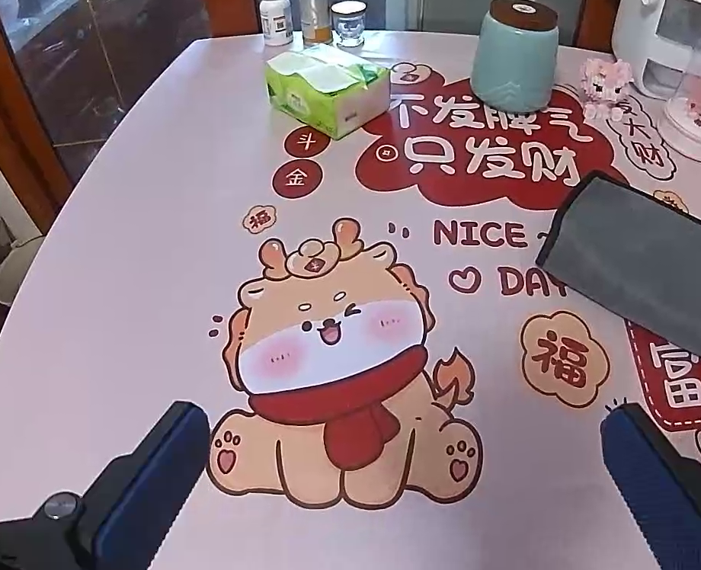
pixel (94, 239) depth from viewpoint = 48.4 centimeters.
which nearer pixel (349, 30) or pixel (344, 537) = Pixel (344, 537).
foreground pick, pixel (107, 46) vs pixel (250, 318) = Pixel (250, 318).
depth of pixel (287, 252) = 45.1 centimeters.
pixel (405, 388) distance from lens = 36.1 centimeters.
